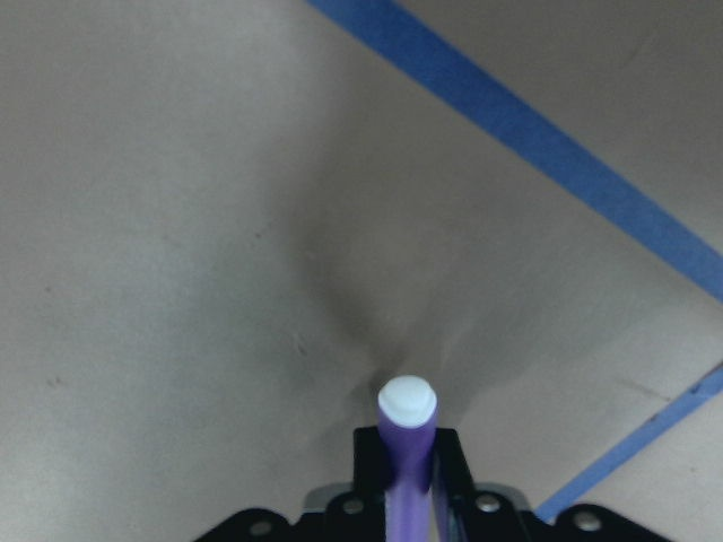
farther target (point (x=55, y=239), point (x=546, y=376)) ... point (x=546, y=376)
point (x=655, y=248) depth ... 141 mm
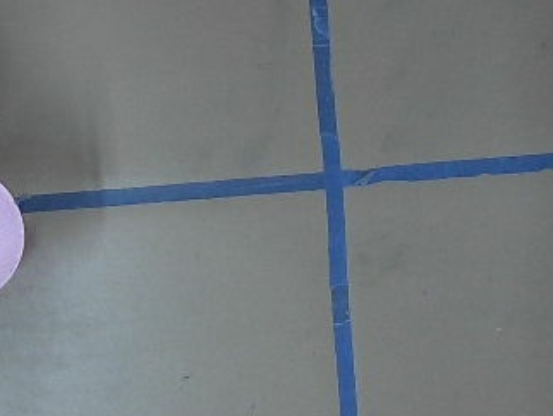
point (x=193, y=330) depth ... 471 mm
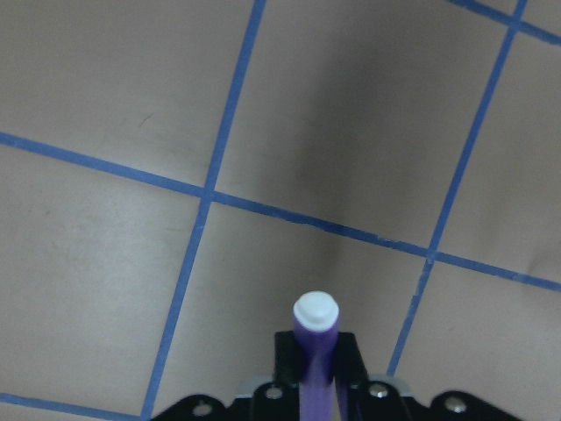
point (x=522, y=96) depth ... 413 mm
